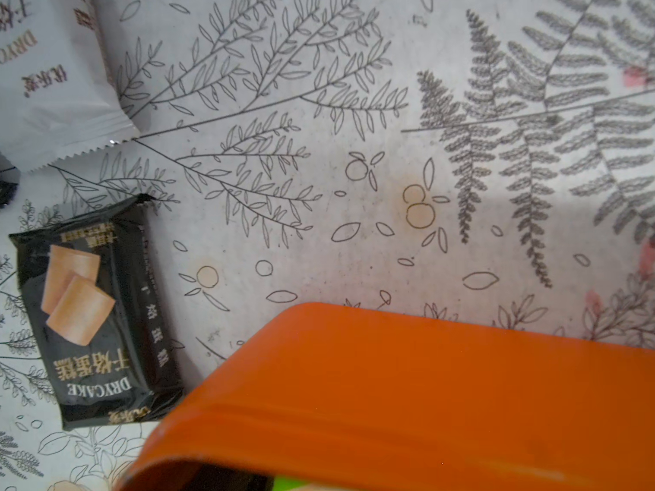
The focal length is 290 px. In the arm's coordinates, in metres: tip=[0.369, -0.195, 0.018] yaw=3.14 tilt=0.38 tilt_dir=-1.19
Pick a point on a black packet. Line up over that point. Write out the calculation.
Black packet: pixel (117, 380)
Where the gripper would land: (363, 393)
Error right in the image ≈ -0.085 m
Error up in the image ≈ 0.006 m
Image right, in the arm's axes = (cos(yaw), sin(yaw)) = (cos(3.14), sin(3.14)) = (-1.000, 0.002)
Image up, in the arm's axes = (-sin(yaw), cos(yaw)) = (-0.002, -1.000)
Move = error right * image right + error up * image up = -0.085 * (-1.000, 0.002) + 0.006 * (-0.002, -1.000) = (0.085, -0.006) m
New position = tip + move = (0.369, -0.195) + (0.085, -0.006) = (0.454, -0.201) m
Length of the move = sqrt(0.085^2 + (-0.006)^2) = 0.085 m
Lined up to begin with (within 0.02 m)? 0.085 >= 0.02, so no
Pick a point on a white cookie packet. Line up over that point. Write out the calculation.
White cookie packet: pixel (22, 32)
Where the gripper would land: (363, 393)
Error right in the image ≈ -0.098 m
Error up in the image ≈ 0.110 m
Image right, in the arm's axes = (cos(yaw), sin(yaw)) = (cos(3.14), sin(3.14)) = (-1.000, 0.002)
Image up, in the arm's axes = (-sin(yaw), cos(yaw)) = (-0.002, -1.000)
Move = error right * image right + error up * image up = -0.098 * (-1.000, 0.002) + 0.110 * (-0.002, -1.000) = (0.098, -0.110) m
New position = tip + move = (0.369, -0.195) + (0.098, -0.110) = (0.467, -0.305) m
Length of the move = sqrt(0.098^2 + (-0.110)^2) = 0.147 m
Lined up to begin with (within 0.02 m)? 0.147 >= 0.02, so no
